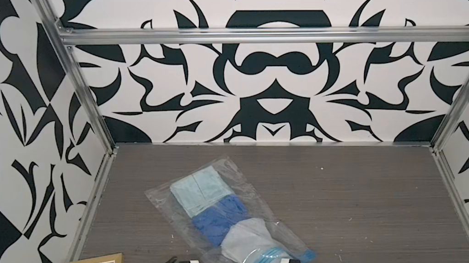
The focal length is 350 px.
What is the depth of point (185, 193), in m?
1.058
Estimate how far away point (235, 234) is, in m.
0.924
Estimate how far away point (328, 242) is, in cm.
99.5
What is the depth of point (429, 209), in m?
1.080
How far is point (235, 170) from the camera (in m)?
1.136
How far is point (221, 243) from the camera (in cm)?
92.8
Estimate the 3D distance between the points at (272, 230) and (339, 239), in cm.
19.1
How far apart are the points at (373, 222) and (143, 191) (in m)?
0.701
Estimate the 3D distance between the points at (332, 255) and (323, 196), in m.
0.210
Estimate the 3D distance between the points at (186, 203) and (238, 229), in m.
0.205
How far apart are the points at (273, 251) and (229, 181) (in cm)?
35.5
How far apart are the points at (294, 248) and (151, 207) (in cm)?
43.9
